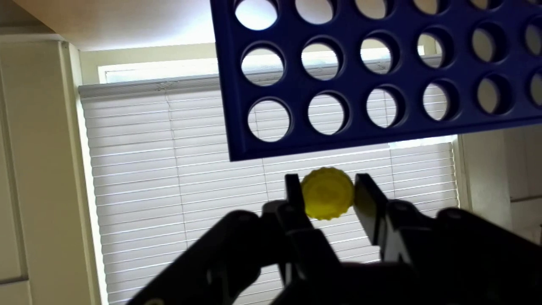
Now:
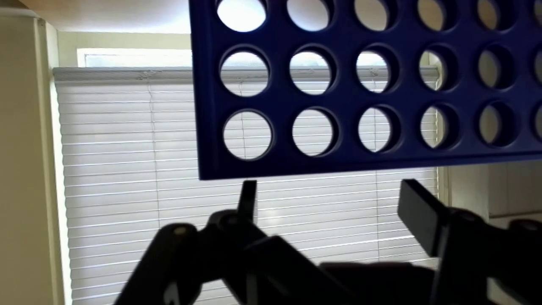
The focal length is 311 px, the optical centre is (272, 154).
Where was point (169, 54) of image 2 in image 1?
[184, 64]
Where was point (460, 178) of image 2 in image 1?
[475, 164]
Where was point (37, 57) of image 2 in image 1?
[63, 77]
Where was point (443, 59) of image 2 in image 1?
[441, 41]
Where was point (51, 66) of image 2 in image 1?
[76, 85]
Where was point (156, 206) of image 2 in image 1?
[181, 209]
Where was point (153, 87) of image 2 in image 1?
[171, 97]
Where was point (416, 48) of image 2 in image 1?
[413, 30]
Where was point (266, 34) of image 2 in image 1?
[279, 30]
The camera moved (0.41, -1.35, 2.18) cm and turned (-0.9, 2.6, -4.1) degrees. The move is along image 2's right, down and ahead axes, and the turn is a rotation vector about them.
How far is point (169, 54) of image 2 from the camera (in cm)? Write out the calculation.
In image 1: (184, 64)
Lens distortion: small
Without the rotation = (184, 64) rotated by (0.9, -2.6, 4.1) degrees = (175, 51)
Parallax in x = 175 − 169 = 6 px, too small to triangulate
Estimated depth ≈ 67.4 cm
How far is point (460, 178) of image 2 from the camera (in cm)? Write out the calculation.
In image 1: (475, 164)
Lens distortion: small
Without the rotation = (475, 164) rotated by (0.9, -2.6, 4.1) degrees = (454, 172)
Parallax in x = 454 − 460 = -6 px, too small to triangulate
Estimated depth ≈ 78.6 cm
